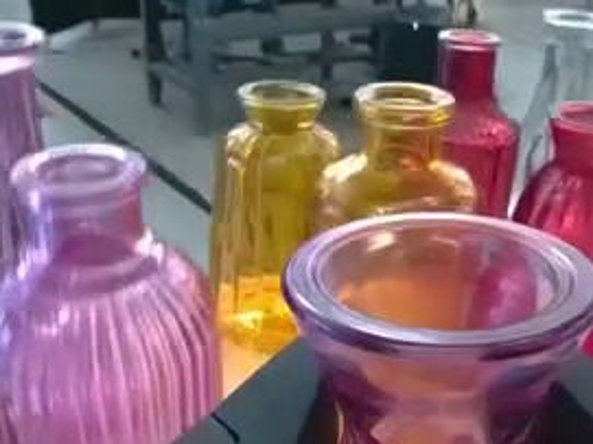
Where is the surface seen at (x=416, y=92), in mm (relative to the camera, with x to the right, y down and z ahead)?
(42, -45, 245)

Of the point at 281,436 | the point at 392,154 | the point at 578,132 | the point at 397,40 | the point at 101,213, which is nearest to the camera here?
the point at 281,436

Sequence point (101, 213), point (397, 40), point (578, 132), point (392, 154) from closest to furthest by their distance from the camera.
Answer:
point (101, 213), point (392, 154), point (578, 132), point (397, 40)

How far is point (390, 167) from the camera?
23.4 cm

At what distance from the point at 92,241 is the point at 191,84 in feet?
11.98

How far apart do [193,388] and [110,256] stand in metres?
0.04

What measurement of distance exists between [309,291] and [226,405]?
1.6 cm

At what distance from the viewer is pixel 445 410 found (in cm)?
7.7

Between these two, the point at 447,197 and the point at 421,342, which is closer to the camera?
the point at 421,342

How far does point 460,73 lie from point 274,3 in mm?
3604

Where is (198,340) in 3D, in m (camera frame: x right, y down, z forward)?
(-0.025, 0.030, 0.183)

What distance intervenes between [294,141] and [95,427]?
150mm

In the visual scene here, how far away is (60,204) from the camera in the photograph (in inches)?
6.36

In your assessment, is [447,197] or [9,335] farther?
[447,197]

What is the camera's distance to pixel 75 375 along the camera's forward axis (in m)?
0.17

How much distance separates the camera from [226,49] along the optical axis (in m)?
3.99

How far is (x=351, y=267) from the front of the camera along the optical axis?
0.10 metres

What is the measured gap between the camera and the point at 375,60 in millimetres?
4106

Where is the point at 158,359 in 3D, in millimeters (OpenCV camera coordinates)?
(-33, 33, 174)

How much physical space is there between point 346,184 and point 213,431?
0.578ft

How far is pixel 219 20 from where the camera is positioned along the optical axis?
350.5cm

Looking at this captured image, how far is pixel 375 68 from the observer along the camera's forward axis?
166.31 inches

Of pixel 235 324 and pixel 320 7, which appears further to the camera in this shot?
pixel 320 7
